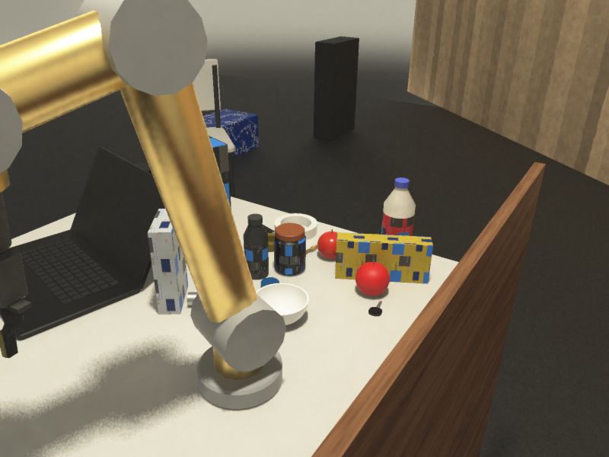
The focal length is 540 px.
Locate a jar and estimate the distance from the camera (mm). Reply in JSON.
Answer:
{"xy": [289, 249], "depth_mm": 1102}

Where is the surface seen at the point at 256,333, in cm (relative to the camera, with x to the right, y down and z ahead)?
(-6.9, 15.0, 76.0)

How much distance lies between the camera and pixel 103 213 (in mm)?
1205

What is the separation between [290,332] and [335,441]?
1.756 ft

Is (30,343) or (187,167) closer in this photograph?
(187,167)

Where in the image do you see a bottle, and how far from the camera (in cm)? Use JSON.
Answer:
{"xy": [256, 247], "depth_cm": 108.6}

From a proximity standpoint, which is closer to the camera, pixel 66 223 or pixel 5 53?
pixel 5 53

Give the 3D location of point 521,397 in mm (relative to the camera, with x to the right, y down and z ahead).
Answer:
(762, 591, 1875)

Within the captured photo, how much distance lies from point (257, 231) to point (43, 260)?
18.87 inches

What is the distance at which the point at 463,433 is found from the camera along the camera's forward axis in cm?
101.3

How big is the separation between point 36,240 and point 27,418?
0.567 metres

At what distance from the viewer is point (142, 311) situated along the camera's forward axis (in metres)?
1.018

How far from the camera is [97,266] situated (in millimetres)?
1140

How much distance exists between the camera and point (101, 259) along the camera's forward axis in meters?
1.166

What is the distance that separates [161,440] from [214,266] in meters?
0.265

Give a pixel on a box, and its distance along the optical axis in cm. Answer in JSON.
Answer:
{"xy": [167, 265], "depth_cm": 96.2}

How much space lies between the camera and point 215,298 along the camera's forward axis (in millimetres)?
727

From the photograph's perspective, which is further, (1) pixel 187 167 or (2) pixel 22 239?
(2) pixel 22 239

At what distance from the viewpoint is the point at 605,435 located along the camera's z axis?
5.672ft

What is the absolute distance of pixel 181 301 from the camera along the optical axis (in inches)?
40.20
